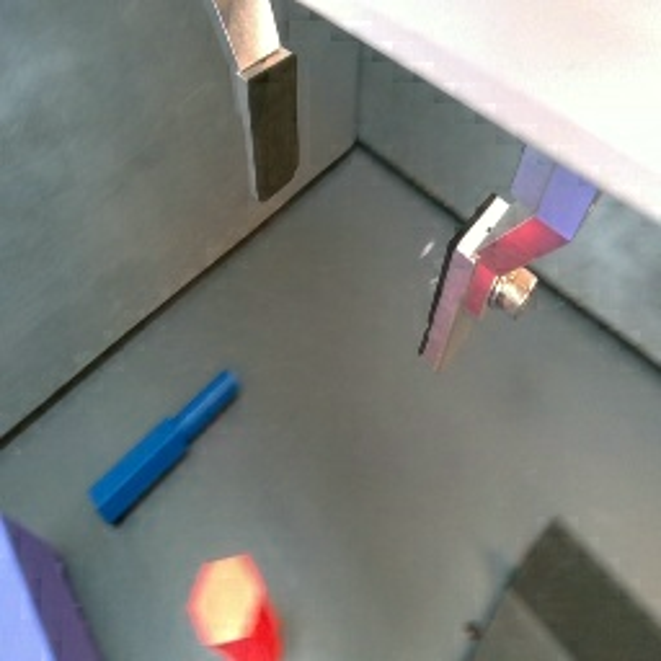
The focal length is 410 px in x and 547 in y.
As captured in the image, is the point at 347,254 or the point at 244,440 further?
the point at 347,254

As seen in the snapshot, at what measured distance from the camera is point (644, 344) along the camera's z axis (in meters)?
0.291

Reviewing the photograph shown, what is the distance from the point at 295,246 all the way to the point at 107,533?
21.4 centimetres

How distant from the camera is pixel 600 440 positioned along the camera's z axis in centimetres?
26.9

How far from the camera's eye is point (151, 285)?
31.3 centimetres

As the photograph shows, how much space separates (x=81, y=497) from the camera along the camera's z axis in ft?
0.840

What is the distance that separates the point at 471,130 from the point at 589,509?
0.244 m

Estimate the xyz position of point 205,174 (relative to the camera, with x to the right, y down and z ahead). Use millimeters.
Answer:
(-97, -98, 332)

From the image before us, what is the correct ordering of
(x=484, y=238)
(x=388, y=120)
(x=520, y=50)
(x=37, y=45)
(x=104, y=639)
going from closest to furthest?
(x=520, y=50), (x=484, y=238), (x=104, y=639), (x=37, y=45), (x=388, y=120)

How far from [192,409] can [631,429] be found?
11.65 inches

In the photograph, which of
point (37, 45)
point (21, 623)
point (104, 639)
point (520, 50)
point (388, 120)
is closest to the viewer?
point (520, 50)

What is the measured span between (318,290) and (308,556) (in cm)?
15.6

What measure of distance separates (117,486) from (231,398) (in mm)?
82

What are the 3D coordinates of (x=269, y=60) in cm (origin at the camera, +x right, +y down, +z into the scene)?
(-1.6, -6.3, 12.4)

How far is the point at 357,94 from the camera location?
1.349 ft

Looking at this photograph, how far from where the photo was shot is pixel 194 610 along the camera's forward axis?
0.226 m

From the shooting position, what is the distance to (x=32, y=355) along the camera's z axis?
0.274 meters

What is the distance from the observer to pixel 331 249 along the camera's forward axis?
353mm

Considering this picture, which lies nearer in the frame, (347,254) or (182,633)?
(182,633)

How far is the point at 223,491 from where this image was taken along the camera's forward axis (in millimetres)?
257

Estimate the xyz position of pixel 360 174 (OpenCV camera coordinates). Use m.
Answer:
(0.037, -0.118, 0.399)

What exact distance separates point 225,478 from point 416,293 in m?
0.182

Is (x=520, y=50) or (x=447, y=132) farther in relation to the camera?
(x=447, y=132)
